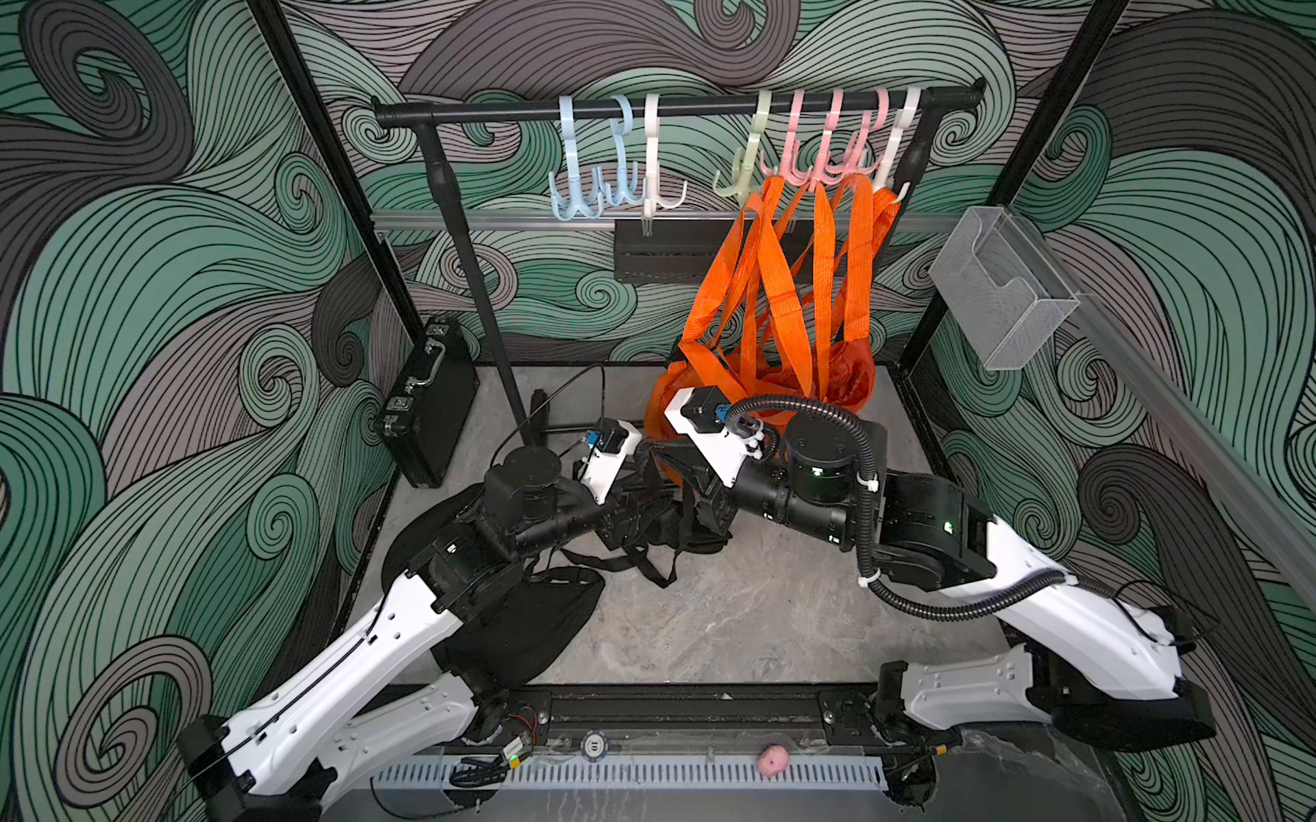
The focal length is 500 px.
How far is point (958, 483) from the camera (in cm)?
108.2
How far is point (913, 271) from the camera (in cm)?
109.1
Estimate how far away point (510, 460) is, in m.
0.488
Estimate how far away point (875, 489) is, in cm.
33.6
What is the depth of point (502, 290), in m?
1.128
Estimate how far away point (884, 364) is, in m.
1.267
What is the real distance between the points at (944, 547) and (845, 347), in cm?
44.2
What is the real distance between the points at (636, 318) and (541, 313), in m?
0.227
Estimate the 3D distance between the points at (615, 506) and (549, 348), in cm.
76.4
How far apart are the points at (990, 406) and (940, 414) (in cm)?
15.9
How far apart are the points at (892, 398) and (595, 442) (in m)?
0.918
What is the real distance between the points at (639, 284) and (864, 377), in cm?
55.1
